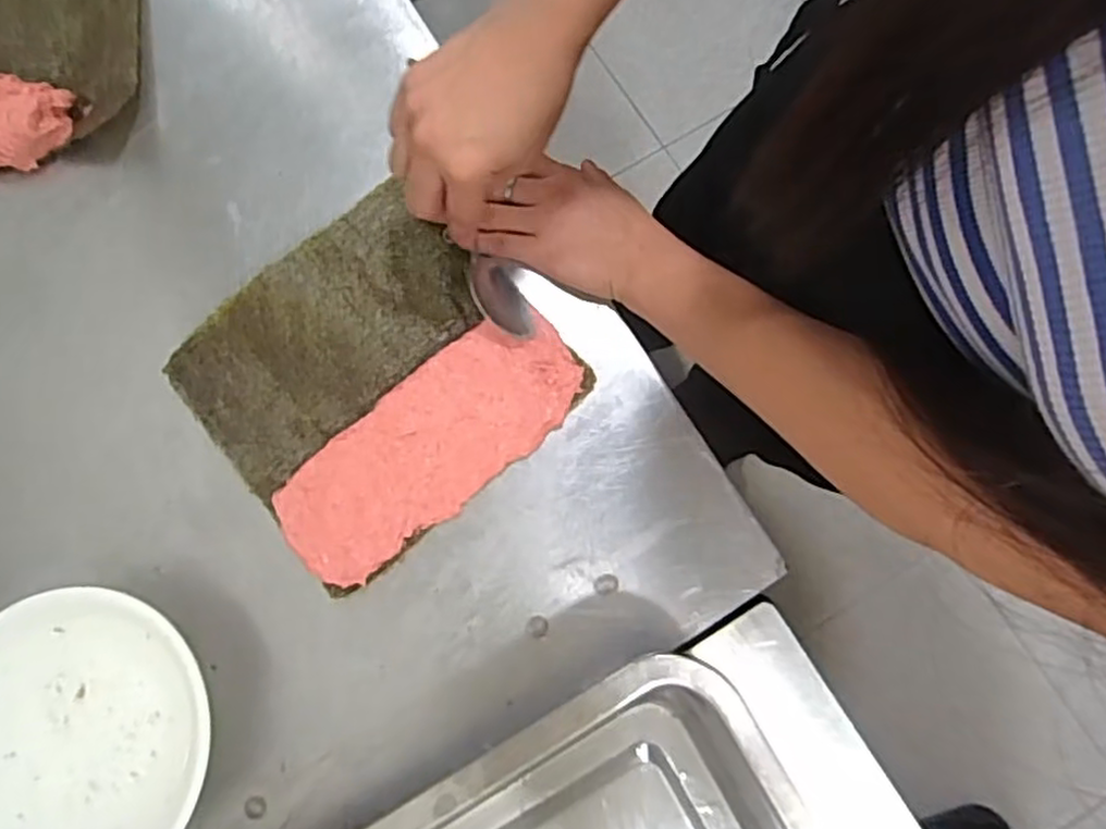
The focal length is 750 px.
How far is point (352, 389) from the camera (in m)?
0.444
